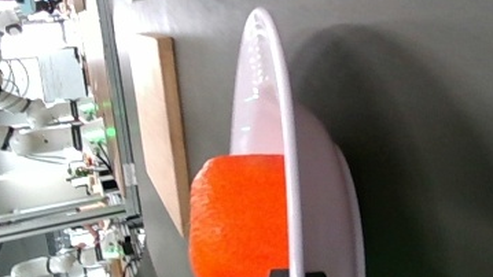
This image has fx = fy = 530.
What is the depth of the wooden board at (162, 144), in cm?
65.9
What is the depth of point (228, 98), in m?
0.397
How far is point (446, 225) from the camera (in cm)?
16.9
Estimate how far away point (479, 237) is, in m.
0.156
